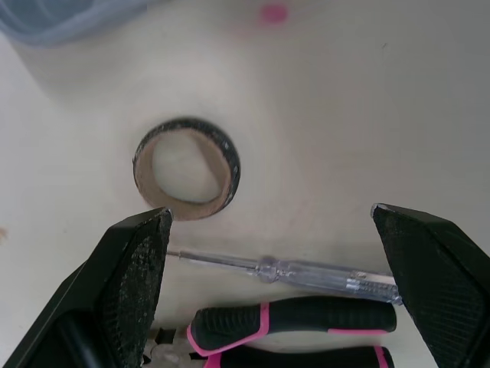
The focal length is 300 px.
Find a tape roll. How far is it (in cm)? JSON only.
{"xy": [220, 153], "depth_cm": 11.5}
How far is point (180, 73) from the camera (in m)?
0.11
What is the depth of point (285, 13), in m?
0.10
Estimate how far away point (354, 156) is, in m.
0.12
